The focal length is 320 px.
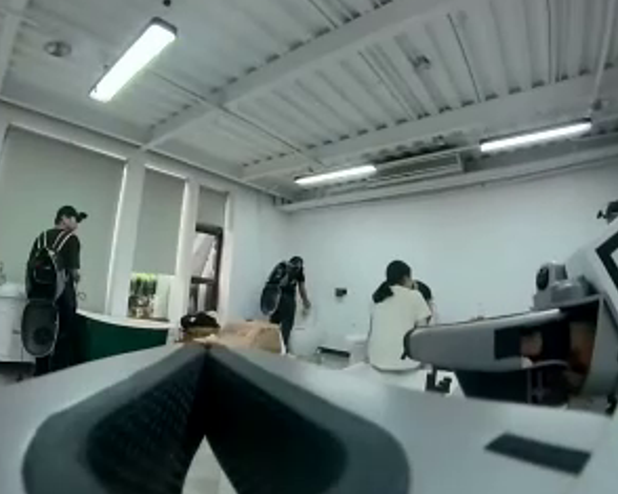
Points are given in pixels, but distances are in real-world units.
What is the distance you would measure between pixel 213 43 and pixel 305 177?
8.284 ft

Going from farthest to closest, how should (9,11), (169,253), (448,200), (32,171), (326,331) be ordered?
(326,331) → (448,200) → (169,253) → (32,171) → (9,11)

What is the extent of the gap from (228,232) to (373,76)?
3068 millimetres

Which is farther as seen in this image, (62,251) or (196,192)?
(196,192)

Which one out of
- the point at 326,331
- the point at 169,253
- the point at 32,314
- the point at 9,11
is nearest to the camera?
the point at 9,11

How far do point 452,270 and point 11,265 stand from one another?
5.354 metres

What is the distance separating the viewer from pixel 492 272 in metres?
4.232

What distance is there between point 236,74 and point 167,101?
2.900ft

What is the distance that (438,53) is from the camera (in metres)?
2.326

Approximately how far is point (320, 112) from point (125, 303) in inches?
123.45

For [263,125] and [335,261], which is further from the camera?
[335,261]

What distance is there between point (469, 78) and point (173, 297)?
4.222 m

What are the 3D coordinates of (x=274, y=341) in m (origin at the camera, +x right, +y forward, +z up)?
(-0.335, 3.368, -1.004)

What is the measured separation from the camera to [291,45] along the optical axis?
7.040ft

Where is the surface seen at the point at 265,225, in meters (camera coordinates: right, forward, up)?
(-0.712, 5.358, 0.350)

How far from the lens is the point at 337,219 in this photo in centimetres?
534.1

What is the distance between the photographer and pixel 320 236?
546.5cm

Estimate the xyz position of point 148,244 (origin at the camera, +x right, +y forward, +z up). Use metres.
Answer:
(-2.041, 3.724, -0.018)

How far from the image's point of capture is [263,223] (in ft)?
17.467

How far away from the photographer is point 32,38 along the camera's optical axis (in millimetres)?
1500

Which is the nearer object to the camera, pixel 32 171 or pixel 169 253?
pixel 32 171

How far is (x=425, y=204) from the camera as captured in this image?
4.725m

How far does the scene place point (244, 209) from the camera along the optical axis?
501.3cm
